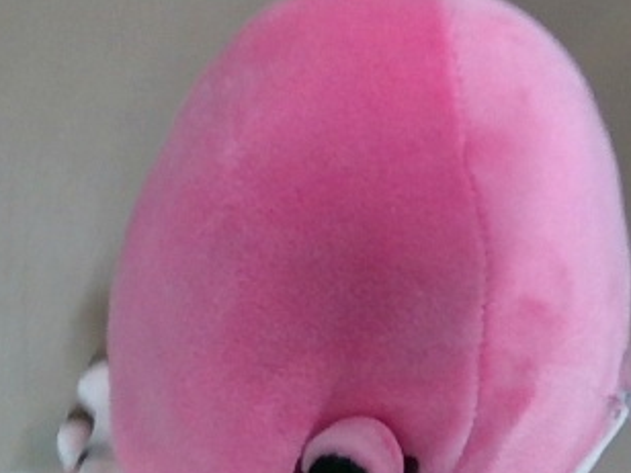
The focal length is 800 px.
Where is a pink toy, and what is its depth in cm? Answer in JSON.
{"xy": [373, 273], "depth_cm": 15.8}
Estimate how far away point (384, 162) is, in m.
0.16
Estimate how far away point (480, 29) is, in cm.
17.6
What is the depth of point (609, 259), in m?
0.18
